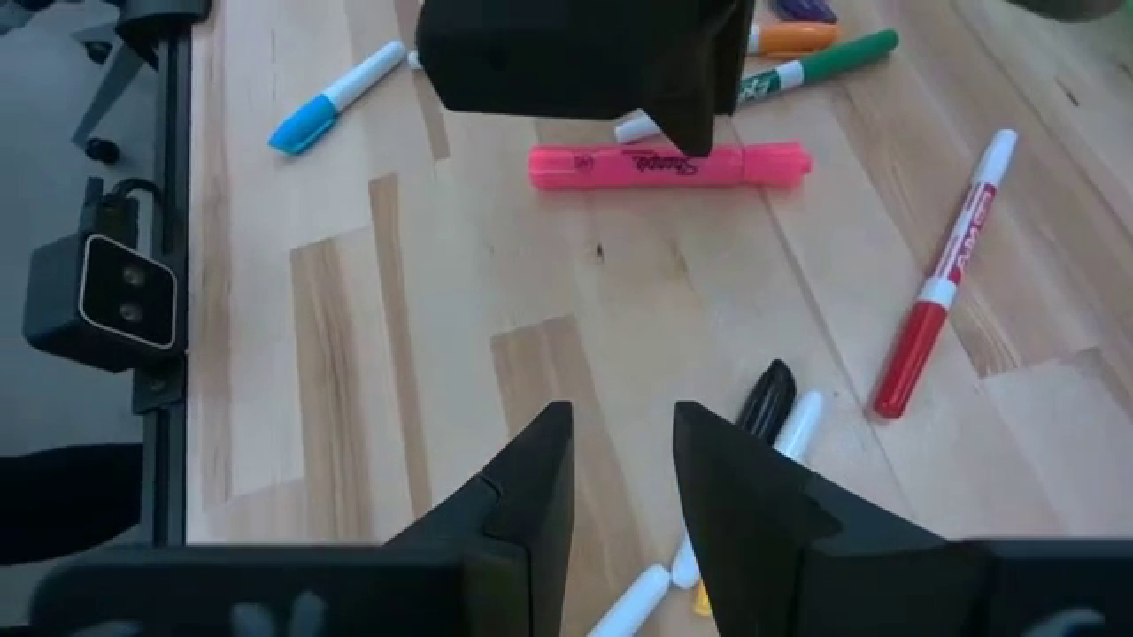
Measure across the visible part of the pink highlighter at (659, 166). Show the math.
Actual span ≈ 12.1 cm
Endpoints: (528, 167), (811, 165)
Span in the image = sqrt((811 - 528)^2 + (167 - 165)^2) = 283 px
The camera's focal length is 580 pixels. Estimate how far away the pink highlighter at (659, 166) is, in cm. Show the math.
Depth = focal length * actual span / span in the image = 580 * 12.1 / 283 = 24.8 cm
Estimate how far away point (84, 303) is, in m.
0.220
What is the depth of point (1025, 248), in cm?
22.7
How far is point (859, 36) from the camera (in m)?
0.275
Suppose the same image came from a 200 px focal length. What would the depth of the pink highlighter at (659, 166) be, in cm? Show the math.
Depth = focal length * actual span / span in the image = 200 * 12.1 / 283 = 8.6 cm
